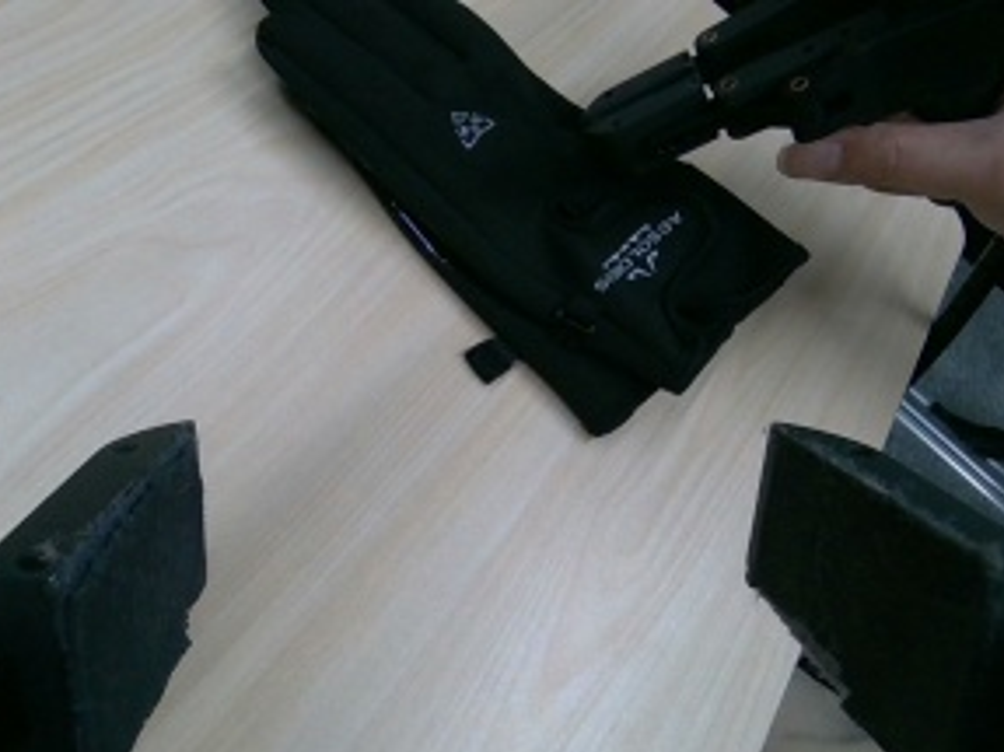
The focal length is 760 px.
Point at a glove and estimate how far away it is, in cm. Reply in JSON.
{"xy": [610, 264], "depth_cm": 27.7}
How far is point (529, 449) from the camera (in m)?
0.254
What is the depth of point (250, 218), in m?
0.256
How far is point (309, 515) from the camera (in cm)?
22.2
